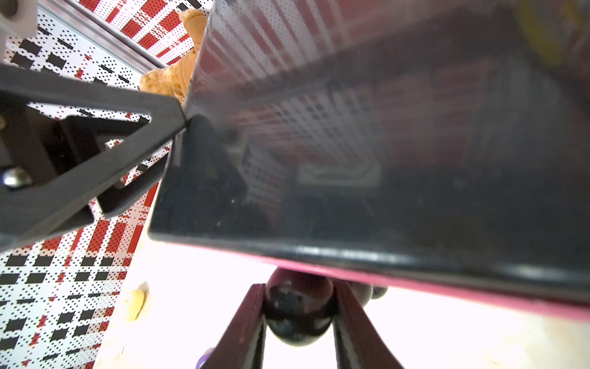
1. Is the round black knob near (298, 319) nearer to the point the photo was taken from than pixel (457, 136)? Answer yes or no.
no
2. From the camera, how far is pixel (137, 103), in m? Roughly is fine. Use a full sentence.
The range from the camera to pixel (137, 103) is 0.10m.
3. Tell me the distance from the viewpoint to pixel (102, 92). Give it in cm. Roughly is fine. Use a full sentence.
Along the camera's viewing axis, pixel (102, 92) is 10cm out.
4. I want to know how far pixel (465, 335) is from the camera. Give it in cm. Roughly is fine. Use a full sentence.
From the lens, pixel (465, 335) is about 17cm away.
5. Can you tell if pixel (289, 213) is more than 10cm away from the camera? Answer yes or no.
no
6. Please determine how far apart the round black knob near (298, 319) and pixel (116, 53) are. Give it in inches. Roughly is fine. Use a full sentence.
A string stretched from the round black knob near (298, 319) to pixel (116, 53) would measure 26in.
